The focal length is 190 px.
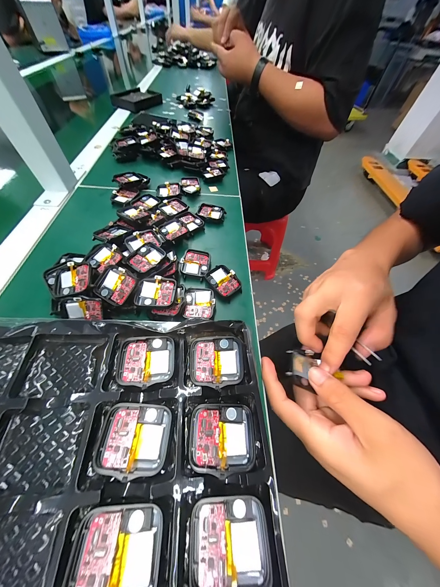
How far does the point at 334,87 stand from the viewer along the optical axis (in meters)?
0.45

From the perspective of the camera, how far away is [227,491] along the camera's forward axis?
11.6 cm

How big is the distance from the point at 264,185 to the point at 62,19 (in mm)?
1463

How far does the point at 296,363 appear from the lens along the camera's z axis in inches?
7.83

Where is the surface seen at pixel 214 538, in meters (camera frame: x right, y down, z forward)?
(-0.003, 0.135, 0.107)

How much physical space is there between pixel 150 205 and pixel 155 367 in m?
0.28

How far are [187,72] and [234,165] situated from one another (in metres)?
0.96

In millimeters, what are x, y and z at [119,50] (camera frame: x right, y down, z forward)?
(-724, -1744, 1396)

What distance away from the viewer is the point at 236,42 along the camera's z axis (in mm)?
470

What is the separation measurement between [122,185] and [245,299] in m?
0.29

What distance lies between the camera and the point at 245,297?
9.77 inches

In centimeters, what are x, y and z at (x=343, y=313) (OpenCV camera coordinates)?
(11.8, 1.9, 18.5)

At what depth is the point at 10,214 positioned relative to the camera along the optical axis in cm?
89.6

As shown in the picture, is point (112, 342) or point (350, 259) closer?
point (112, 342)

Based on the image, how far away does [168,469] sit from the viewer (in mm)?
122

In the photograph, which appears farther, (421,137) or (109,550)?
(421,137)

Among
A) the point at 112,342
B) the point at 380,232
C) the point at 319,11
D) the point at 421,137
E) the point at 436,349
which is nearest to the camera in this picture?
the point at 112,342

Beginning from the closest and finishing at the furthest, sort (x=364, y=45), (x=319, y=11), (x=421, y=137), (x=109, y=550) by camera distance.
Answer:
(x=109, y=550), (x=319, y=11), (x=364, y=45), (x=421, y=137)

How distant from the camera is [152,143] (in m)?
0.41

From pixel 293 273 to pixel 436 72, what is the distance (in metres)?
2.08

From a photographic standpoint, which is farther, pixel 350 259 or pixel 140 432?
pixel 350 259

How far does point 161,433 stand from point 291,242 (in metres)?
1.66

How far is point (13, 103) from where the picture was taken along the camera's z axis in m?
0.24
